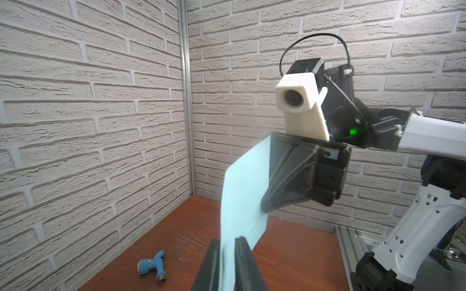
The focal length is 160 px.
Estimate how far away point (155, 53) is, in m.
0.65
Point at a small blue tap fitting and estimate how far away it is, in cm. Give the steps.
Position in the image: (148, 264)
Edges: (137, 269), (162, 267)
Size in the image = √((162 − 137)² + (269 − 267)²) = 25 px
Actual size ≈ 7.5 cm
Distance = focal length × actual size ÷ size in the image = 160 × 7.5 ÷ 25 = 48.0 cm
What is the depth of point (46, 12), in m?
0.37
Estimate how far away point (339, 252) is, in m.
0.57
